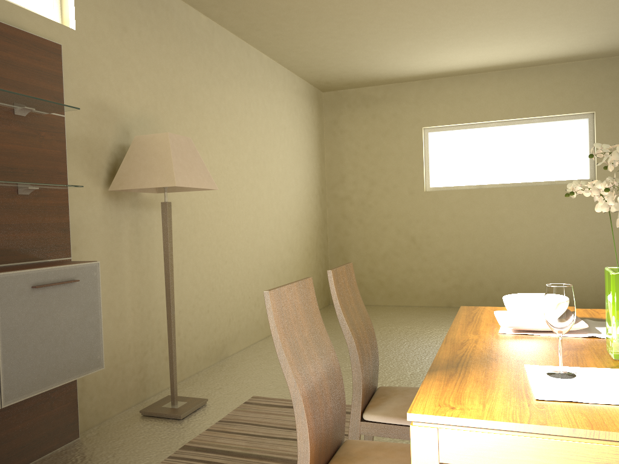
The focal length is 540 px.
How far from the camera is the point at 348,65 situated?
6252 mm

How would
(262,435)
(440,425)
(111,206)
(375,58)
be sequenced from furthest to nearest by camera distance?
(375,58) → (111,206) → (262,435) → (440,425)

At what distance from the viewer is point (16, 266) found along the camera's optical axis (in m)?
2.62

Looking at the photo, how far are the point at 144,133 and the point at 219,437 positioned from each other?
211cm

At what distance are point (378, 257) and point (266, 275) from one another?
220 centimetres

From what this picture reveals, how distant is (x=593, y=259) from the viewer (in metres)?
6.42

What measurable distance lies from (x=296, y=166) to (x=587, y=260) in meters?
3.68

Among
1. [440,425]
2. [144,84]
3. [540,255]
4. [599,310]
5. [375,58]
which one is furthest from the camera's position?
[540,255]

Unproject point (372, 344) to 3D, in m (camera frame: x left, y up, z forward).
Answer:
(-0.27, -0.48, 2.28)

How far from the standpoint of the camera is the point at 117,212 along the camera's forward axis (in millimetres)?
3503

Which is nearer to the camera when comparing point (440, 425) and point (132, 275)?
point (440, 425)

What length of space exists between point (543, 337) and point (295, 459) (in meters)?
1.48

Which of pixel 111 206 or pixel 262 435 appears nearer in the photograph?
pixel 262 435

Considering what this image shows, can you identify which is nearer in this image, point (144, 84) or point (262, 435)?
point (262, 435)

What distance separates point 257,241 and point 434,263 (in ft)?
8.97

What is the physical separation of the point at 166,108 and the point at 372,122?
3828 mm

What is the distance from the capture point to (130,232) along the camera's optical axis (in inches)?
143

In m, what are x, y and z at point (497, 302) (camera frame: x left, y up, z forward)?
(-2.39, -0.90, 6.81)

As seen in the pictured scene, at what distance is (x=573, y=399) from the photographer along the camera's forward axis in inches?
46.6

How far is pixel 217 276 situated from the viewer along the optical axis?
4.69 meters

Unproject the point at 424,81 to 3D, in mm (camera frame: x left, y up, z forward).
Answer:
(-1504, 1980, 7039)

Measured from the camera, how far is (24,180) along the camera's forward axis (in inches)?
110

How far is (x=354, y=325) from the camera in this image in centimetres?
211
